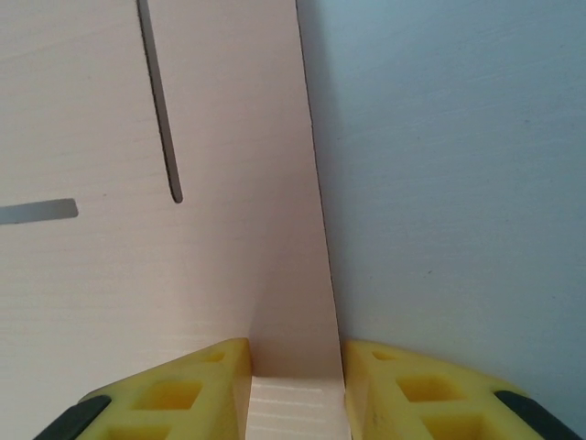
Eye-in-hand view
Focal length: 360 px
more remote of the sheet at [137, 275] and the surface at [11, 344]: the surface at [11, 344]
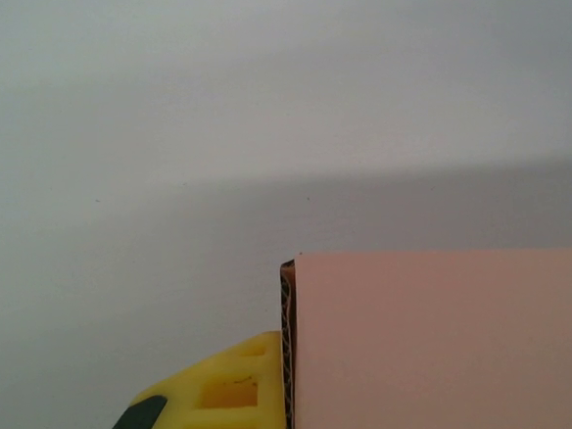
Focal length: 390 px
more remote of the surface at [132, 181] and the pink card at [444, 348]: the surface at [132, 181]
